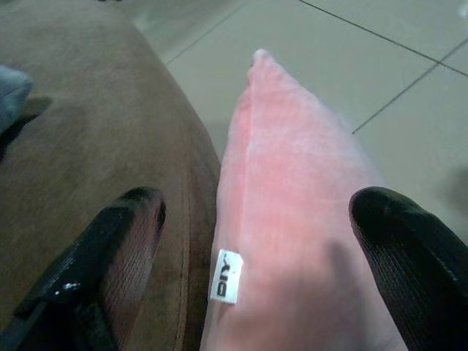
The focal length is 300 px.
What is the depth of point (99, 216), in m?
0.078
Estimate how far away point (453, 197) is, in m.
0.471
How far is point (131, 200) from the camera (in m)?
0.086
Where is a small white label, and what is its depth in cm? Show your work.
Position in the image: (224, 287)
Endpoints: (223, 301), (230, 251)
Apparent size = sqrt((230 - 223)^2 + (301 - 251)^2) = 50 px
Physical size ≈ 2.7 cm
Depth = focal length * physical size / apparent size = 300 * 2.7 / 50 = 16.2 cm
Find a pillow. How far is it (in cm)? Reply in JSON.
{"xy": [295, 164], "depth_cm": 19.8}
